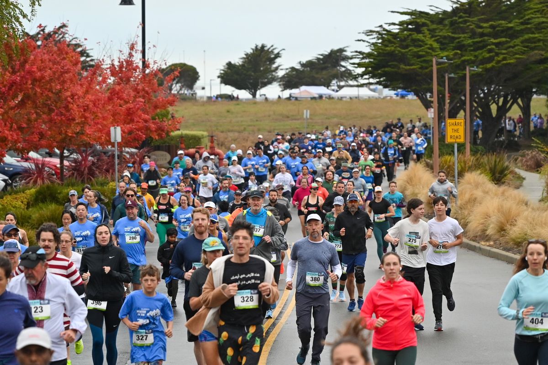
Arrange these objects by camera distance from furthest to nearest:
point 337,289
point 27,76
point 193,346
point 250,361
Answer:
point 27,76
point 337,289
point 193,346
point 250,361

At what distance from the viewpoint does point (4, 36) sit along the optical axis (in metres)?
17.8

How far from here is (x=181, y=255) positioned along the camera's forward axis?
388 inches

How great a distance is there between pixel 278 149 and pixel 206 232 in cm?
2846

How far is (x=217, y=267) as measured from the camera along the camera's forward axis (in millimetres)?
7414

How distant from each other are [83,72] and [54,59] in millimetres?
8958

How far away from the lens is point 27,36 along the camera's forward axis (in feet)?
85.1

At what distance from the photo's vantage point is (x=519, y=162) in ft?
144

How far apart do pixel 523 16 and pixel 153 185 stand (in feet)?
110

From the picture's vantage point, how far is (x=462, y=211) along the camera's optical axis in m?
23.3

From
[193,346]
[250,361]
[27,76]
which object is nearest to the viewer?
[250,361]

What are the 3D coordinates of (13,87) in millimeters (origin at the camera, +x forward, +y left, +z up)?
(24672, 7491, 2729)

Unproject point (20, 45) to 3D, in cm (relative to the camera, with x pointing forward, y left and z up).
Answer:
(2217, 655, 354)

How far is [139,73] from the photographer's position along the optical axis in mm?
38000

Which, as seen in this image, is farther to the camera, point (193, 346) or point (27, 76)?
point (27, 76)

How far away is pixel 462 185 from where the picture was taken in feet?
89.0

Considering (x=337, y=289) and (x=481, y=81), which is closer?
(x=337, y=289)

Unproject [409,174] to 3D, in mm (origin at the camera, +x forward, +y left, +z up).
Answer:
(30734, -4875, 287)

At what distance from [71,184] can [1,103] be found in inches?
147

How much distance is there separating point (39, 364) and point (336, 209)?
9616mm

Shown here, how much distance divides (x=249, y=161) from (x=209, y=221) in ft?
57.5

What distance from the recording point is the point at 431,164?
36875 millimetres
